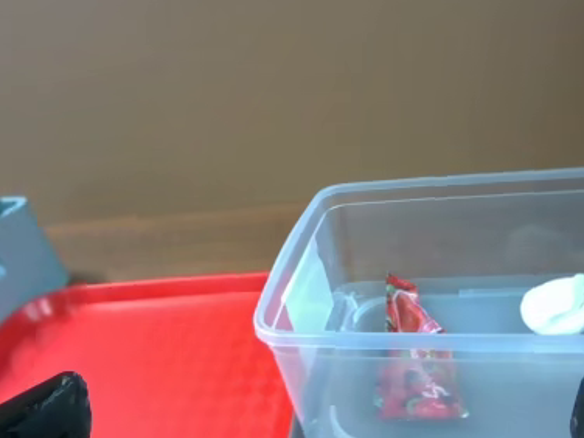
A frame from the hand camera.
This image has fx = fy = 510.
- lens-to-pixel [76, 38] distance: 0.61 meters
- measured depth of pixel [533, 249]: 0.37 meters
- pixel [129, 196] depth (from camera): 0.70 meters
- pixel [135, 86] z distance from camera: 0.62 meters
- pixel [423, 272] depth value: 0.41 meters
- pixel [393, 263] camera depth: 0.41 meters
